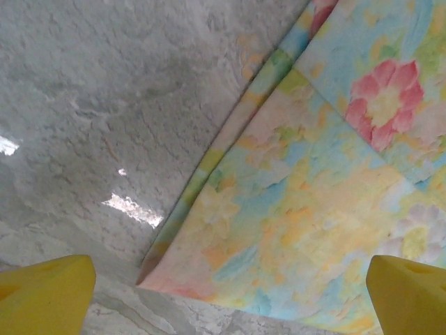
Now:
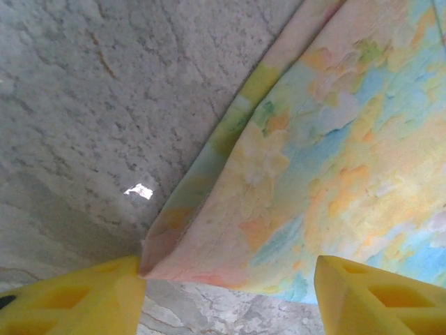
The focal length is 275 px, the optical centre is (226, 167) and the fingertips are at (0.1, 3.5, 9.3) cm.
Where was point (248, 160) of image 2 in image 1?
[206, 208]
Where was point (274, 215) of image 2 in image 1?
[231, 244]
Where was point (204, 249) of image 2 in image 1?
[177, 267]
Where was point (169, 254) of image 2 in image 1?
[153, 270]
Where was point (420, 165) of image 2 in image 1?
[357, 203]
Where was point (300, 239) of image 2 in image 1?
[256, 262]
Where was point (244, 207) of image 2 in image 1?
[204, 239]
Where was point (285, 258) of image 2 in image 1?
[244, 276]
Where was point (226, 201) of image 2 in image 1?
[191, 235]
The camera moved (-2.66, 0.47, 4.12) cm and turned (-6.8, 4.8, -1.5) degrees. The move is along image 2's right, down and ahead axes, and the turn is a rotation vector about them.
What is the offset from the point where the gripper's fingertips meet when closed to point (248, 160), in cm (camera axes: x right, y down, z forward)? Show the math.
Same point in image 1: (206, 208)
Lens distortion: small
Without the rotation = (206, 208) rotated by (6.8, -4.8, 1.5) degrees = (182, 174)
Shift in x = 182 - 248 = -66 px
Pixels from centre = 182 - 226 = -44 px
Depth = (focal length × move right - pixels from centre × move ahead) / shift = (275 × (-2.66) - (-44) × 4.12) / (-66) = (-731.5 - (-181.28)) / (-66) = -550.22 / (-66) = 8.3 cm
Right of the camera = (x - centre x) × depth / focal length = (248 - 226) × 8.3 / 275 = 0.7 cm
Down from the camera = (y - centre y) × depth / focal length = (160 - 167) × 8.3 / 275 = -0.2 cm
From the fingertips = (right, down, depth) - fingertips = (0.7, -0.2, 8.3) - (0.1, 3.5, 9.3) = (0.6, -3.7, -1.0) cm
Between the fingers? no
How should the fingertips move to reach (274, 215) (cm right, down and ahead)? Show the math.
Same point in image 1: (231, 244)
Lens distortion: small
Without the rotation = (231, 244) rotated by (6.8, -4.8, 1.5) degrees = (207, 210)
Shift in x = 207 - 274 = -67 px
Pixels from centre = 207 - 226 = -19 px
Depth = (focal length × move right - pixels from centre × move ahead) / shift = (275 × (-2.66) - (-19) × 4.12) / (-67) = (-731.5 - (-78.28)) / (-67) = -653.22 / (-67) = 9.7 cm
Right of the camera = (x - centre x) × depth / focal length = (274 - 226) × 9.7 / 275 = 1.7 cm
Down from the camera = (y - centre y) × depth / focal length = (215 - 167) × 9.7 / 275 = 1.7 cm
From the fingertips = (right, down, depth) - fingertips = (1.7, 1.7, 9.7) - (0.1, 3.5, 9.3) = (1.6, -1.8, 0.4) cm
Between the fingers? maybe
